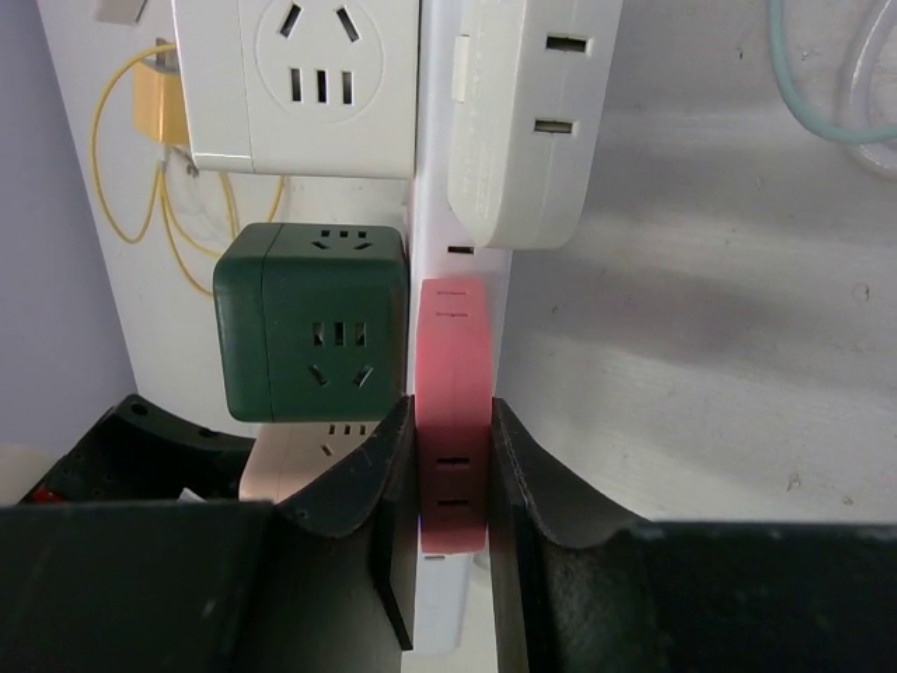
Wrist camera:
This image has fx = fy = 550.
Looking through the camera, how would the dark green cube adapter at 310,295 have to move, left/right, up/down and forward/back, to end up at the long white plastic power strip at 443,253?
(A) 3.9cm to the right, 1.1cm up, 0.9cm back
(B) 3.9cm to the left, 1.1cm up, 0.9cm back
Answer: A
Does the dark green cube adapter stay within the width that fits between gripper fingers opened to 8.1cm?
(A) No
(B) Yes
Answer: B
